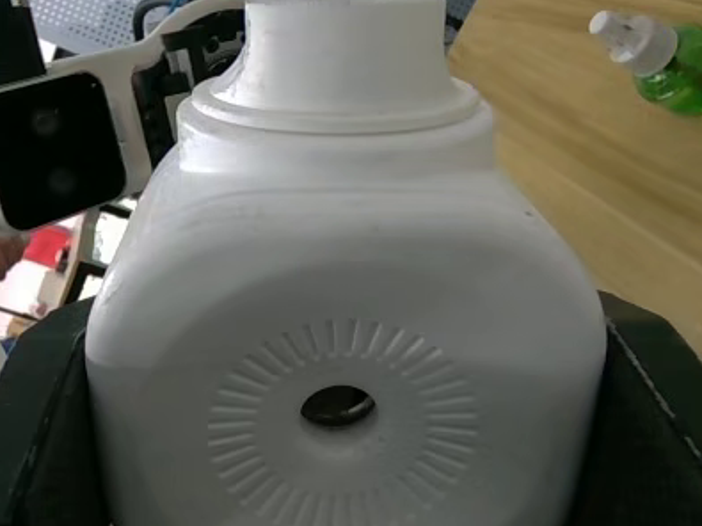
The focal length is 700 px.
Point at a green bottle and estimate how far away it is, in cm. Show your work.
Pixel: (685, 68)
Endpoints: (645, 97), (675, 27)
Span in pixels = sqrt((675 - 645)**2 + (97 - 27)**2) = 76 px
Actual span ~ 4.0 cm
Depth = focal length * actual span / span in pixels = 700 * 4.0 / 76 = 36.8 cm
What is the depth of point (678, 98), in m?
0.373
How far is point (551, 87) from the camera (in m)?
0.499
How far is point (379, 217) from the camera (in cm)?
6.8
